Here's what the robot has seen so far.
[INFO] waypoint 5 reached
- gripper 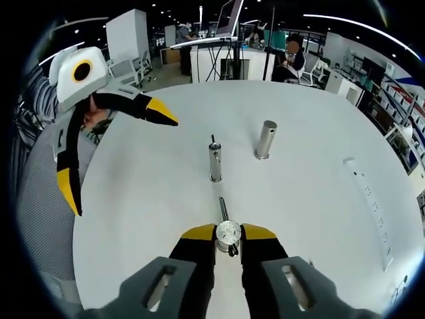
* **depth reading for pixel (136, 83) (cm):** 176.9
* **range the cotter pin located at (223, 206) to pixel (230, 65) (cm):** 241.7
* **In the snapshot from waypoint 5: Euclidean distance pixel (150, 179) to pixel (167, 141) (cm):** 8.5
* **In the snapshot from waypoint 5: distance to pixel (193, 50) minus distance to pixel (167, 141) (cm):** 124.4
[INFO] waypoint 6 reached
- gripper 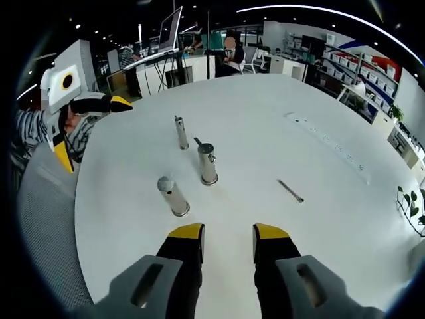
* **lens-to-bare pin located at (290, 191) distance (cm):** 19.5
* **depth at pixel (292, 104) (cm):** 42.2
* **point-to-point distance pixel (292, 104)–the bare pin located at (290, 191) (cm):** 37.0
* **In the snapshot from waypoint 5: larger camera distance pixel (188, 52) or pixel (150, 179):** pixel (188, 52)
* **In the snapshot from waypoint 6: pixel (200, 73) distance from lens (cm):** 178.4
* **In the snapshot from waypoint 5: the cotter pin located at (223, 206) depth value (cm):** 17.5
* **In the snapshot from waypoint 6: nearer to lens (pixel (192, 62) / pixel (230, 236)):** pixel (230, 236)
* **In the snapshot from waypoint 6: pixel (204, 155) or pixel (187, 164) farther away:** pixel (187, 164)
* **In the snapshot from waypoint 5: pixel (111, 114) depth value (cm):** 58.9
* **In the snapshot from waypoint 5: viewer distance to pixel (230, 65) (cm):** 192.0
